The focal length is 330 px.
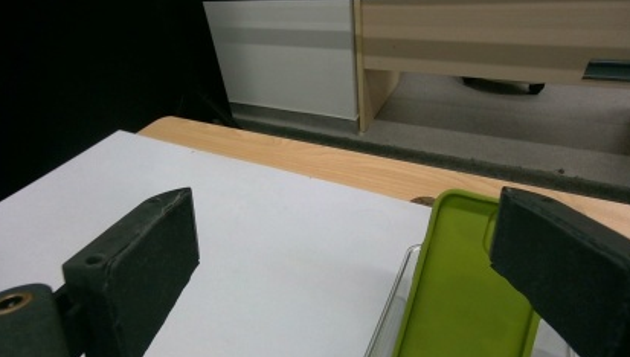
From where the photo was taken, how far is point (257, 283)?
317 millimetres

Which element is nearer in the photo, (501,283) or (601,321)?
(601,321)

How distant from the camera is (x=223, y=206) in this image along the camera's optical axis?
409 millimetres

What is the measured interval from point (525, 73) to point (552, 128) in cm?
49.2

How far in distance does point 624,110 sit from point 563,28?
0.847m

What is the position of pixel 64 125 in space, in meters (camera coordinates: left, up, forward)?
(0.865, 0.182, 1.136)

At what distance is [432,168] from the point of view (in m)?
0.445

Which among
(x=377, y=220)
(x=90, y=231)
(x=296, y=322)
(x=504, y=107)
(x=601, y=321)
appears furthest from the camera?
(x=504, y=107)

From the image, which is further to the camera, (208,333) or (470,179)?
(470,179)

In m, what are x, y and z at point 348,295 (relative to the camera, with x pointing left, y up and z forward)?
(-0.030, -0.104, 0.295)

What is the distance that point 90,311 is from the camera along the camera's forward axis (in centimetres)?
5.8

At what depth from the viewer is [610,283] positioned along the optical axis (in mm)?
61

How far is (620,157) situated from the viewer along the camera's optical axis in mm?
1299

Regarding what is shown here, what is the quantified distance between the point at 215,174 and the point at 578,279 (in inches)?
17.37

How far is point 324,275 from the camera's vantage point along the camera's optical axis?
315 millimetres

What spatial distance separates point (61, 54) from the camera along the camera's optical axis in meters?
1.101

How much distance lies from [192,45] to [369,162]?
127.3 centimetres

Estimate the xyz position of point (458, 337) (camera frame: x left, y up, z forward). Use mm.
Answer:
(-93, -104, 214)

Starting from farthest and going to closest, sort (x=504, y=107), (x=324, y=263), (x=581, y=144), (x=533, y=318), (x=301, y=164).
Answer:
(x=504, y=107)
(x=581, y=144)
(x=301, y=164)
(x=324, y=263)
(x=533, y=318)

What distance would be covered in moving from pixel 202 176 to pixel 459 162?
1216 mm

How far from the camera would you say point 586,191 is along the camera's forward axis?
119.3cm

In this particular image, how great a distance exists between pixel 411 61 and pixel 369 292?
123.4 centimetres

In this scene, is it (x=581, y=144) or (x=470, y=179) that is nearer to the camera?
(x=470, y=179)
